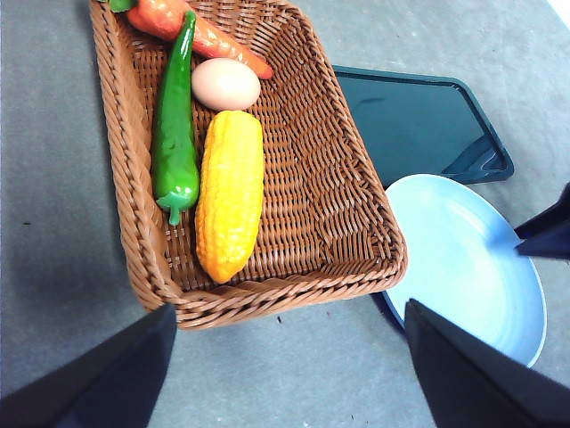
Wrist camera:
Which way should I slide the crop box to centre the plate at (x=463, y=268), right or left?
right
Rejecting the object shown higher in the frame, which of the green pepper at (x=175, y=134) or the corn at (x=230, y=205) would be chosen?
the corn
